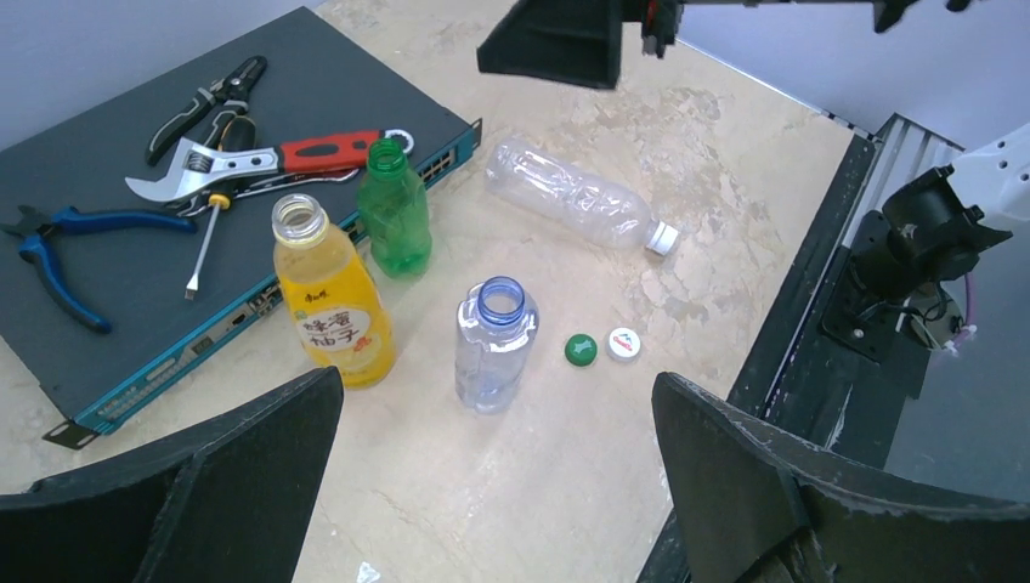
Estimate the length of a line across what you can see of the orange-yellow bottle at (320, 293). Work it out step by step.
True span ≈ 5.6 cm
Endpoints: (288, 308), (367, 272)
Span in the image = √((367 - 288)² + (308 - 272)²) = 87 px
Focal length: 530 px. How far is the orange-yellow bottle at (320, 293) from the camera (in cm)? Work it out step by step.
Depth = focal length × true span / span in the image = 530 × 5.6 / 87 = 34.1 cm
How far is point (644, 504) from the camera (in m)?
0.45
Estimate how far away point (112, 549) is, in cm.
6.4
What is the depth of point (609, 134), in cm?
65.4
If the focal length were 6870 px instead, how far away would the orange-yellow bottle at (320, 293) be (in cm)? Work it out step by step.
Depth = focal length × true span / span in the image = 6870 × 5.6 / 87 = 442.2 cm
